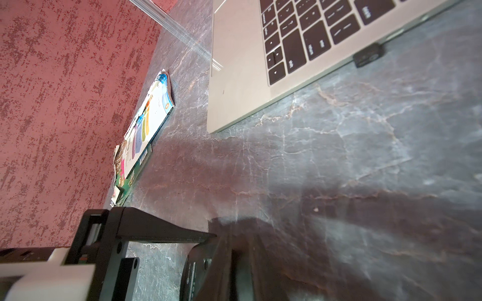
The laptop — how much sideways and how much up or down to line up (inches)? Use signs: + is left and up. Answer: -1.6, 3.9
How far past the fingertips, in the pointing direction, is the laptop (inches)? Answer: 4.8
